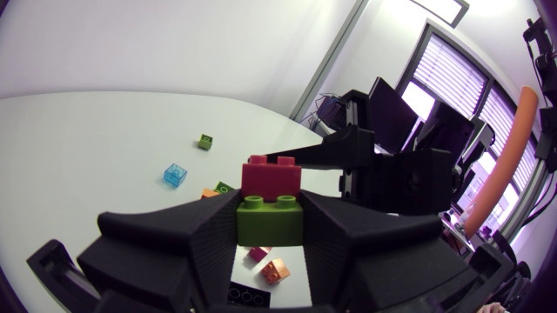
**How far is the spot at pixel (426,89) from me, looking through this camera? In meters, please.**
About 1.837 m.

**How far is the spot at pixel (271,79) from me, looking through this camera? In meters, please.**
About 1.121 m.

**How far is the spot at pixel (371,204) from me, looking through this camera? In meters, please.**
About 0.135 m.

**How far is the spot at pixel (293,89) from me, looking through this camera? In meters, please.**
About 1.380 m.

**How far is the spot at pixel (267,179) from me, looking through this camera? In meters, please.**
About 0.105 m.

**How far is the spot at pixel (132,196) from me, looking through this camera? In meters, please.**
About 0.246 m.

